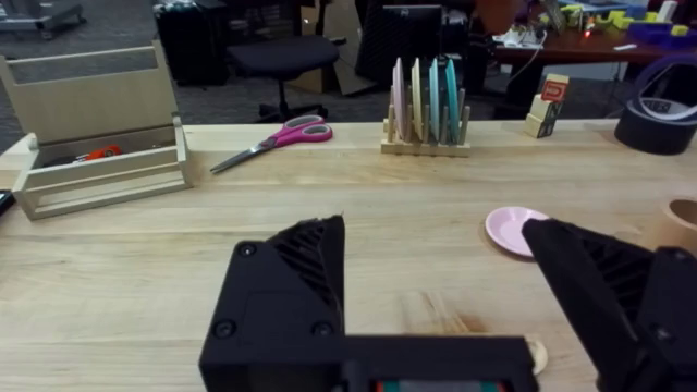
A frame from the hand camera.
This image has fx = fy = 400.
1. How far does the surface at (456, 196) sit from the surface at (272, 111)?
222.6 cm
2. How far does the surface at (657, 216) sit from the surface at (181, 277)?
47.1 cm
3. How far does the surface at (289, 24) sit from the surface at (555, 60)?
196.5 cm
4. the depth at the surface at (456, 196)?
49.5 cm
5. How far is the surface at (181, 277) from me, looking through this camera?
39.2 cm
